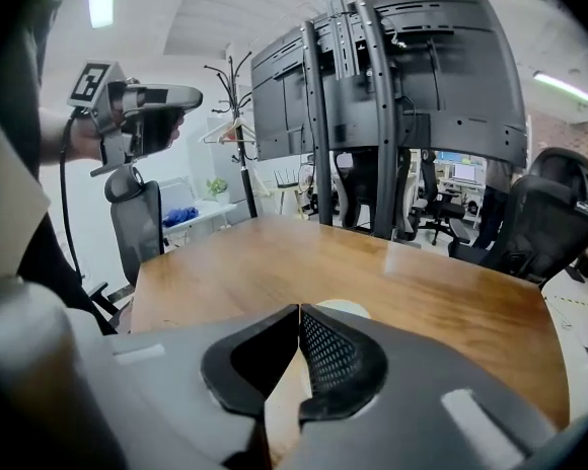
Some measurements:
Prompt: Which is closer to the camera if you compare the point at <364, 130> and the point at <217, 288>?
[a] the point at <364, 130> [b] the point at <217, 288>
Response: [b] the point at <217, 288>

Prompt: Which one is deeper in the image, the point at <239, 306> or the wooden table near <282, 259>?
[a] the point at <239, 306> [b] the wooden table near <282, 259>
Response: [b] the wooden table near <282, 259>

Prompt: What distance separates the point at <427, 194> from the camera?
[a] 2985 mm [b] 1408 mm
Response: [b] 1408 mm

Prompt: Is it the point at <237, 113> or the point at <339, 289> that's closer to the camera?
[a] the point at <237, 113> [b] the point at <339, 289>
Response: [b] the point at <339, 289>

Prompt: Give me the depth of the point at <409, 110>.
[a] 296 mm [b] 155 mm
Response: [a] 296 mm

Prompt: How far does the point at <237, 113> sit from the point at <339, 289>?
[a] 1687 mm [b] 1022 mm
Response: [b] 1022 mm

